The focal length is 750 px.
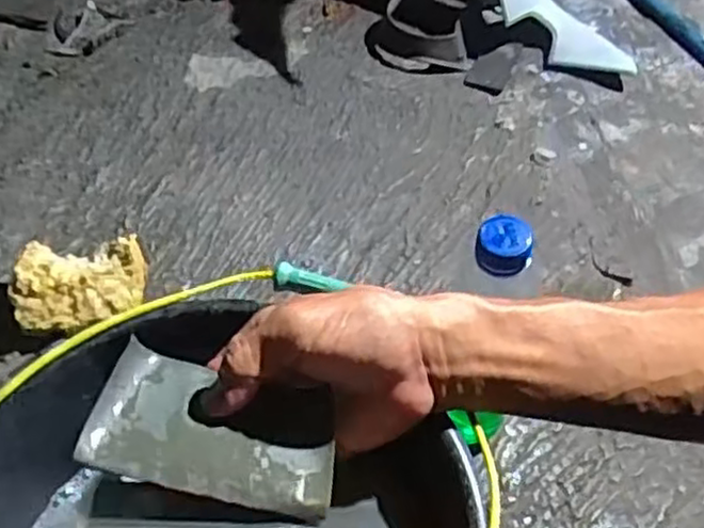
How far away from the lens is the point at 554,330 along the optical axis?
15.10 inches

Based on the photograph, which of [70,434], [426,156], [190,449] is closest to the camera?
[190,449]

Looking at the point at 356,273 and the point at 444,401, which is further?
the point at 356,273

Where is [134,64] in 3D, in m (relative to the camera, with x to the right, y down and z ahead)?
(-0.260, -0.239, 0.918)

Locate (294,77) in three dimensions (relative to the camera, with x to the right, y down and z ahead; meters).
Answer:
(-0.066, -0.218, 0.888)

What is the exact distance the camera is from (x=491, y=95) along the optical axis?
857mm

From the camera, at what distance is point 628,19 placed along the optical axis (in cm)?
94.7

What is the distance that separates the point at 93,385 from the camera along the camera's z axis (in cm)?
43.6

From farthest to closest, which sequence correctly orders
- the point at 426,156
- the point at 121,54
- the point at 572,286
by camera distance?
the point at 121,54
the point at 426,156
the point at 572,286

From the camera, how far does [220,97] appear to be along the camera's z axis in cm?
86.8

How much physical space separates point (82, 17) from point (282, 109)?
0.377 m

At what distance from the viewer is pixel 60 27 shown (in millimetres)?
1034

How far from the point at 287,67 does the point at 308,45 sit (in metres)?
0.050

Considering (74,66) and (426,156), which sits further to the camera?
(74,66)

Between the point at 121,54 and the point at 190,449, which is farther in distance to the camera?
the point at 121,54

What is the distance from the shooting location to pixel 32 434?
41.9 centimetres

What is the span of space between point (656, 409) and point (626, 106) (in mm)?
537

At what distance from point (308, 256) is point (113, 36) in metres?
0.475

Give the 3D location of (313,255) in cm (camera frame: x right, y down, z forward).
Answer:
(-3.7, -0.8, 71.8)

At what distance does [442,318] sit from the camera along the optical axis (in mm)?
367

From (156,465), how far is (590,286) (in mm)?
468

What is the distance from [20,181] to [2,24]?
13.99 inches

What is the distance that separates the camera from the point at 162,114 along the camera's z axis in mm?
855
